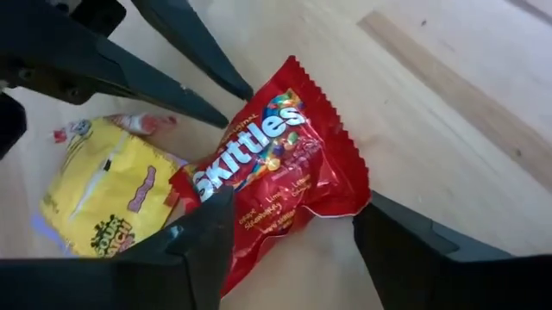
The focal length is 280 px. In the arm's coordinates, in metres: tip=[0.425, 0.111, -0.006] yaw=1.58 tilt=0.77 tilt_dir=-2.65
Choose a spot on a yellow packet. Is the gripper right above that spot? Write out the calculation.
Yellow packet: at (109, 202)
Going straight down, the gripper lands at: (300, 201)
Offset right in the picture ≈ -0.089 m
Offset up in the picture ≈ 0.002 m
Picture right, in the arm's axes = (cos(yaw), sin(yaw)) = (cos(1.58), sin(1.58)) = (-0.009, 1.000)
Picture up, in the arm's axes = (-sin(yaw), cos(yaw)) = (-1.000, -0.009)
Move = offset right × picture right + offset up × picture up = -0.089 × (-0.009, 1.000) + 0.002 × (-1.000, -0.009) = (-0.001, -0.089) m
Goal = tip + move = (0.425, 0.111) + (-0.001, -0.089) = (0.424, 0.022) m
Length of the move = √((-0.001)² + (-0.089)²) = 0.089 m
Lined up (within 0.02 m)? 0.089 ≥ 0.02, so no
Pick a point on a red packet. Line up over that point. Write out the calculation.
Red packet: at (276, 168)
Going straight down, the gripper lands at: (300, 201)
Offset right in the picture ≈ -0.005 m
Offset up in the picture ≈ 0.011 m
Picture right, in the arm's axes = (cos(yaw), sin(yaw)) = (cos(1.58), sin(1.58)) = (-0.009, 1.000)
Picture up, in the arm's axes = (-sin(yaw), cos(yaw)) = (-1.000, -0.009)
Move = offset right × picture right + offset up × picture up = -0.005 × (-0.009, 1.000) + 0.011 × (-1.000, -0.009) = (-0.011, -0.005) m
Goal = tip + move = (0.425, 0.111) + (-0.011, -0.005) = (0.414, 0.106) m
Length of the move = √((-0.011)² + (-0.005)²) = 0.012 m
Lined up already (within 0.02 m)? 0.012 < 0.02, so yes
